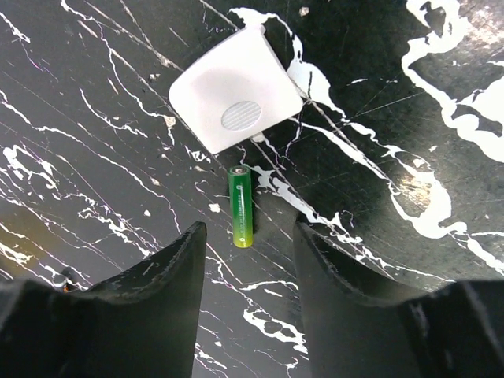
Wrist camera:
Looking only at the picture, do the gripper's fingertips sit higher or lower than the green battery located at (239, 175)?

Lower

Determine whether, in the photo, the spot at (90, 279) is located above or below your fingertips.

Below

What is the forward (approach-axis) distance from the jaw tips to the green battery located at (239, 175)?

1.3 centimeters

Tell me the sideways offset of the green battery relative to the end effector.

Left by 0.5 centimeters

